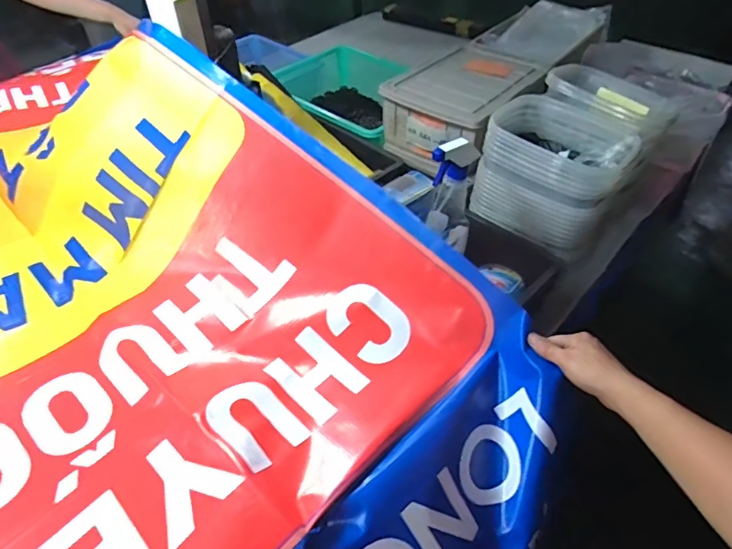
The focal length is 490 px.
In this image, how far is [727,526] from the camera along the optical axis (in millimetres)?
381

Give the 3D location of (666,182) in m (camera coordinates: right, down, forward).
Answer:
(0.610, -0.187, 0.990)

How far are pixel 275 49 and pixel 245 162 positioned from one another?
97.3cm

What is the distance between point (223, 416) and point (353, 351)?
0.177 m

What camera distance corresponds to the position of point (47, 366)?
2.062 feet

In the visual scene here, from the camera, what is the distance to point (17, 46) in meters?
1.329

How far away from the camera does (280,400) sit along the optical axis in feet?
1.934

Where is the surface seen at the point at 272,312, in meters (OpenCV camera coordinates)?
(-0.128, 0.052, 0.667)

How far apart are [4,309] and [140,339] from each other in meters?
0.220

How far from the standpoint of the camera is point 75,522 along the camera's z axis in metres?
0.500

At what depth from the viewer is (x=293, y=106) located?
1.039m

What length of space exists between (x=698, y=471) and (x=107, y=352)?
66.4cm

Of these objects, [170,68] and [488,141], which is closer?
[170,68]

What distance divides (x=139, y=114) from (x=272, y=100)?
35.9 centimetres

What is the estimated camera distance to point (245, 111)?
0.666 metres

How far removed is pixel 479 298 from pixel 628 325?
1.422 m

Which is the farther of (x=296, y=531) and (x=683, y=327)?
(x=683, y=327)

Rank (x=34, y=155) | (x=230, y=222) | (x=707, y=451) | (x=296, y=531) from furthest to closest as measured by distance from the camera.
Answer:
(x=34, y=155), (x=230, y=222), (x=296, y=531), (x=707, y=451)

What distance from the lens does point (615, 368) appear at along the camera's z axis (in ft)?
1.638

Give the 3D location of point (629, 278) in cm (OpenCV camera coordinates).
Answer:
(93.4, 1.3, 173.1)

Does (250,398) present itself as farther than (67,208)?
No

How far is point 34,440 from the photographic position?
0.568 meters

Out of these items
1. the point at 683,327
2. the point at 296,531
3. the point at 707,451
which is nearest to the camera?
the point at 707,451
